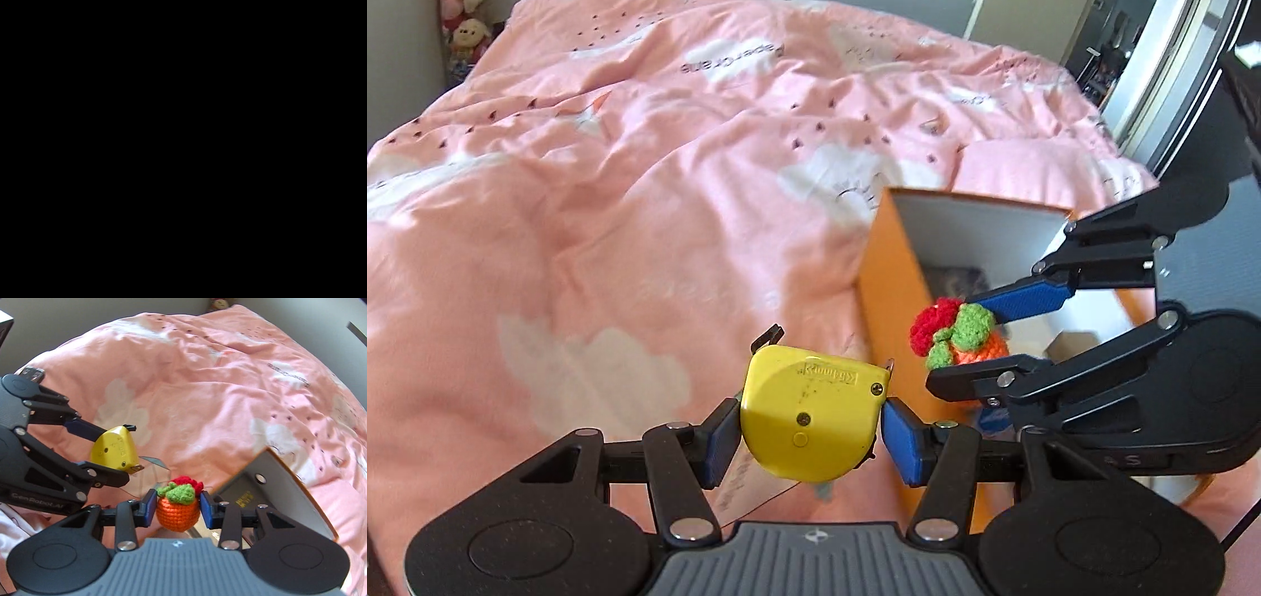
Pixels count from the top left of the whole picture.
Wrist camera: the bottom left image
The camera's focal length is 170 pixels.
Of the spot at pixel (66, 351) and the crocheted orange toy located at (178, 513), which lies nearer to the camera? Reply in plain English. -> The closer one is the crocheted orange toy located at (178, 513).
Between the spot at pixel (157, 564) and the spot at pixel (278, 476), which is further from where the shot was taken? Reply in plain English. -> The spot at pixel (278, 476) is further away.
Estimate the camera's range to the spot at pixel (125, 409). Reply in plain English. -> Depth: 32.0cm.
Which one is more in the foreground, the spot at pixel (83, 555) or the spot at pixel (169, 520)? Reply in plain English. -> Closer: the spot at pixel (83, 555)
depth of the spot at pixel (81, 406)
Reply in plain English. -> About 27.3cm.
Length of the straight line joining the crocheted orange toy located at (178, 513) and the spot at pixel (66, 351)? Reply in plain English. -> 37.7cm
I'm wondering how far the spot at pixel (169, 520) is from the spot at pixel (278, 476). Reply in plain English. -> roughly 21.7cm
